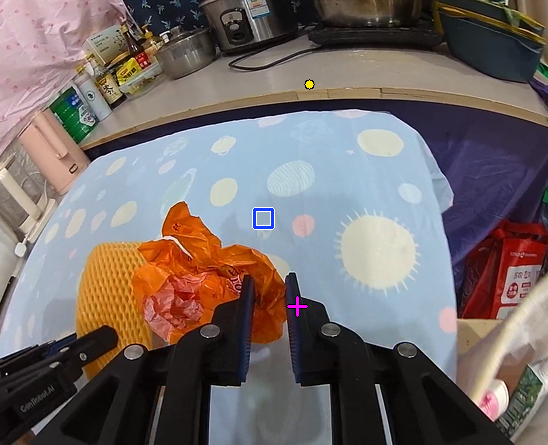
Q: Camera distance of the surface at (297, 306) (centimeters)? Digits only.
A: 9.1
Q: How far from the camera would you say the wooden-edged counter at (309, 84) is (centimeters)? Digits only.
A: 31.8
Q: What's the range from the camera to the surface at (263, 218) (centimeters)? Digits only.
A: 22.2
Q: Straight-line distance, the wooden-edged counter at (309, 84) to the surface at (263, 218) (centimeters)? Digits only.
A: 22.6
